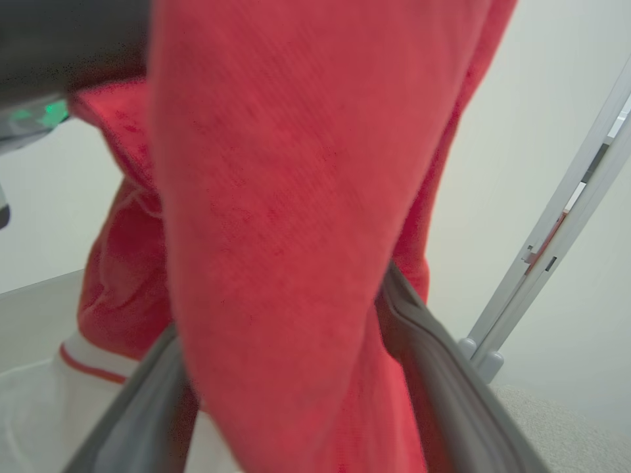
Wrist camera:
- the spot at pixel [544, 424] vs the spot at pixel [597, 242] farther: The spot at pixel [597, 242]
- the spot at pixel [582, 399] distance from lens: 0.748 meters
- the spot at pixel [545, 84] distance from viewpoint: 0.656 meters
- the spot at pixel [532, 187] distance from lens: 0.703 meters
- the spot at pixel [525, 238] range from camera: 0.729 meters
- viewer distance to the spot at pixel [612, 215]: 0.661 meters
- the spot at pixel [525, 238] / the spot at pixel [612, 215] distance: 0.156 meters
